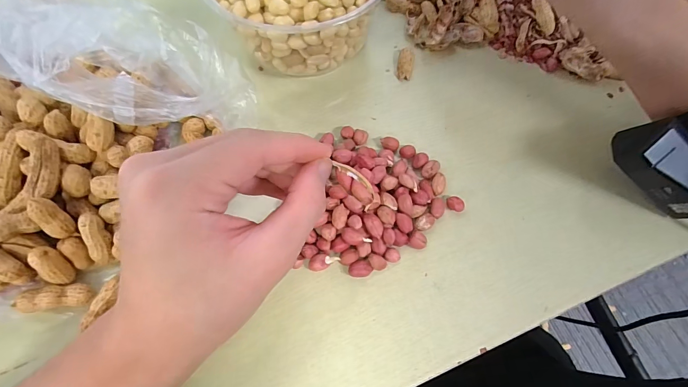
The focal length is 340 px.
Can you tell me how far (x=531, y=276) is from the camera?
8.44 inches

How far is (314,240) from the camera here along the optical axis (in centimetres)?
21.5

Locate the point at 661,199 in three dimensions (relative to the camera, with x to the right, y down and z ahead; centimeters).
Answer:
(20.1, 0.4, 21.2)

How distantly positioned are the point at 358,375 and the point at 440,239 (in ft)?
0.32

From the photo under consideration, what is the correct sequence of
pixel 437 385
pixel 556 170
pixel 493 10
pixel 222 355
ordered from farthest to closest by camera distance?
1. pixel 437 385
2. pixel 493 10
3. pixel 556 170
4. pixel 222 355

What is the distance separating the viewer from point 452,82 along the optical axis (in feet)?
0.89

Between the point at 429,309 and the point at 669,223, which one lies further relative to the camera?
the point at 669,223

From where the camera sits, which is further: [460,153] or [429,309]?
[460,153]

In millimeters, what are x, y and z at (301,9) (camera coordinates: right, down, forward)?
(-27, -116, 211)

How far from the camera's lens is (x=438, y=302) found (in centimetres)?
20.6

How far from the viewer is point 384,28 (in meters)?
0.29

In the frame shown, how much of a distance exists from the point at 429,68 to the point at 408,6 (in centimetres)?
6.4

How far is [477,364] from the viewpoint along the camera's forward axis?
357 mm

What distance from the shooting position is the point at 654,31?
181mm

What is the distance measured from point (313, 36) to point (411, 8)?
0.12 meters

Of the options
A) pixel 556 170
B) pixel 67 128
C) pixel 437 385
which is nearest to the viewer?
pixel 67 128

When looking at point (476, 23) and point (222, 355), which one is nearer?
point (222, 355)

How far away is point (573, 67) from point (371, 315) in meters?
0.25

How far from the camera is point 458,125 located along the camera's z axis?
25.5 centimetres

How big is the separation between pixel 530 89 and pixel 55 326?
1.195ft

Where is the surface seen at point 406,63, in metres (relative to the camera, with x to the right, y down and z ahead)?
(0.050, -0.105, 0.269)

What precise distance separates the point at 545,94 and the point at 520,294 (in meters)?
0.16

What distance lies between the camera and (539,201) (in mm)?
233
